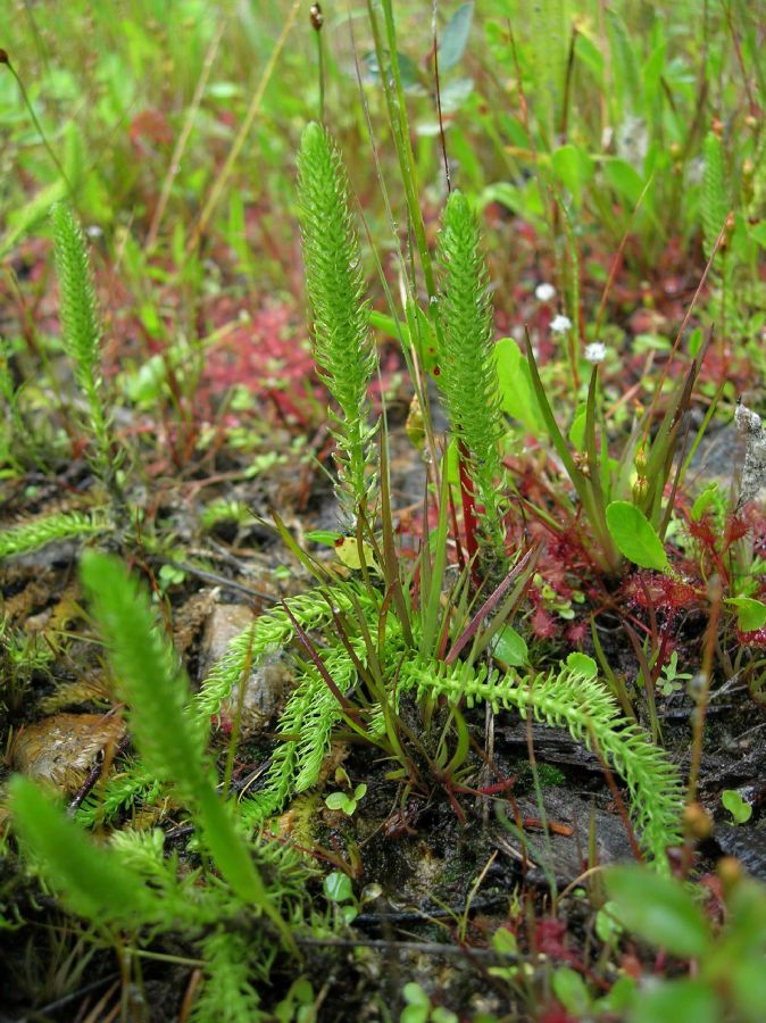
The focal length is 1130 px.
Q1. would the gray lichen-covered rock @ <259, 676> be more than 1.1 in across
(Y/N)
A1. N

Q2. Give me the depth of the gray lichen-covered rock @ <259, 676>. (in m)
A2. 0.186 m

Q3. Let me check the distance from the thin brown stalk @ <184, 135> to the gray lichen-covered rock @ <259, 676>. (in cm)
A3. 16.0 cm

